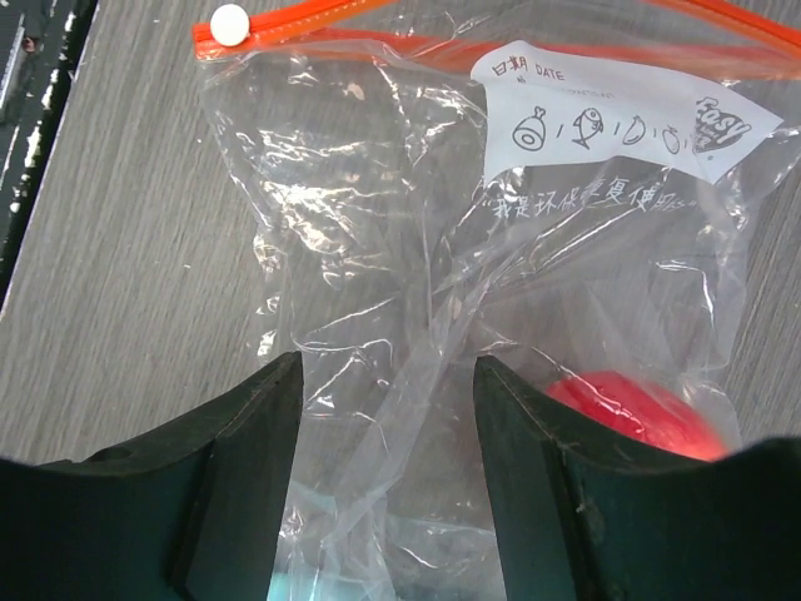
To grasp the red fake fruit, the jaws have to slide right.
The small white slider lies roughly 16 cm from the fingertips.
